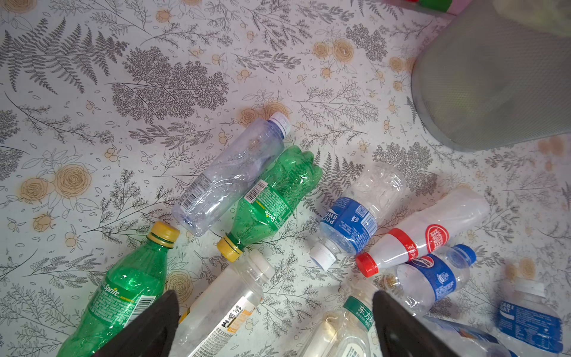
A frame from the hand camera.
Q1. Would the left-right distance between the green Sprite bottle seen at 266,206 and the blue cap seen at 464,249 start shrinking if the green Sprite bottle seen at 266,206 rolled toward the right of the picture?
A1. Yes

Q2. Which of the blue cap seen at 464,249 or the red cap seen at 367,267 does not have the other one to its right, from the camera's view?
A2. The blue cap

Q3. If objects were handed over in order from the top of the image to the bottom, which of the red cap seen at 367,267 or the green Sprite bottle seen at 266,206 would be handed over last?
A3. The red cap

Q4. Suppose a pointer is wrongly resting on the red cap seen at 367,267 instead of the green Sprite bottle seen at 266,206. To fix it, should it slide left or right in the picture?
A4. Left

